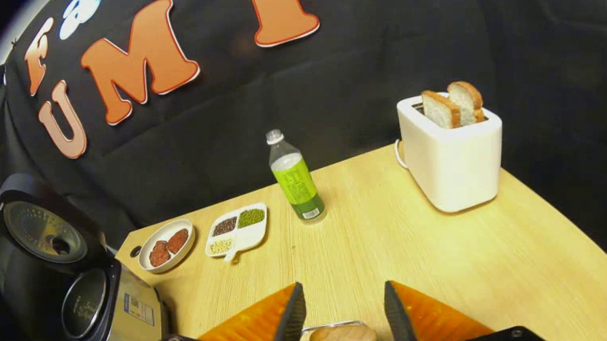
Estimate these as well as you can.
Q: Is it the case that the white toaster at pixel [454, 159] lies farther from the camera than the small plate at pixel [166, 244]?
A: no
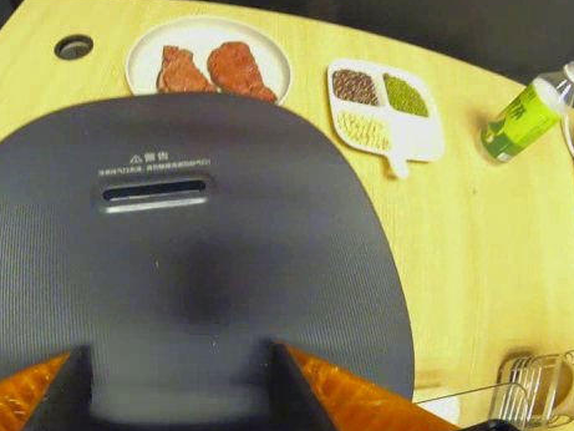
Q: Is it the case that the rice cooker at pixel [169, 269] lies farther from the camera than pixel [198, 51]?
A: no
